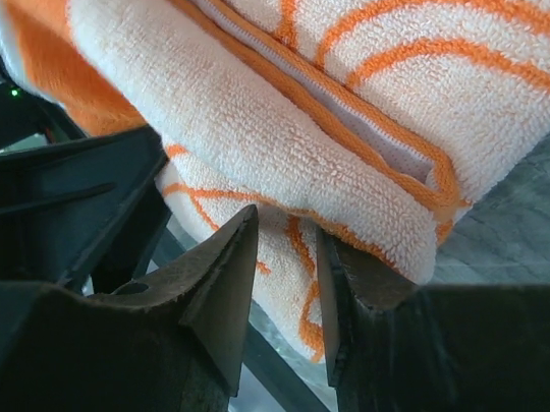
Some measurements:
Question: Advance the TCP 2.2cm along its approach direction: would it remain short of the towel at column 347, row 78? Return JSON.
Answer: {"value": false}

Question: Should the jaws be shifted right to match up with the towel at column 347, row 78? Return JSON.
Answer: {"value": true}

